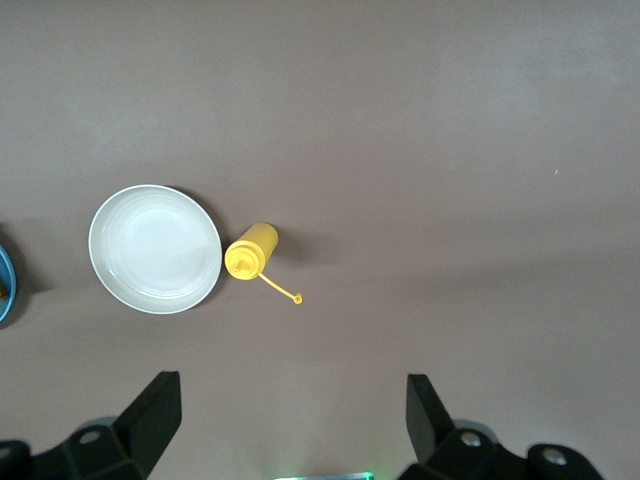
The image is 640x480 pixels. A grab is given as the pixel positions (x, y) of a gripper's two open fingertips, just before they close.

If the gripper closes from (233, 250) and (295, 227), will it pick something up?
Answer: No

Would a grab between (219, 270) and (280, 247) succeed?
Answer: Yes

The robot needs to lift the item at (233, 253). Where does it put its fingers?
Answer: [[225, 238], [271, 272]]

